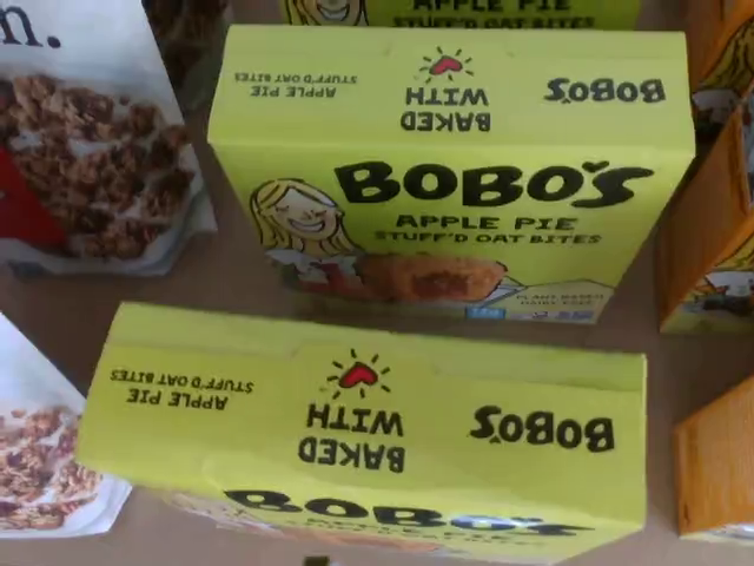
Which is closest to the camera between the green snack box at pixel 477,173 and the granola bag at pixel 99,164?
The green snack box.
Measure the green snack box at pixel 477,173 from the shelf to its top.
14.9 cm.
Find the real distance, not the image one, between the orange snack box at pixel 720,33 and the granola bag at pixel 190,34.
26.4 cm.
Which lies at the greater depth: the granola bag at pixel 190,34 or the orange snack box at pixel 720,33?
The granola bag.
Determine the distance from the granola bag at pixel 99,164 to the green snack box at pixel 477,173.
16.8 cm.
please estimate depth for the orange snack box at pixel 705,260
29.4 cm.
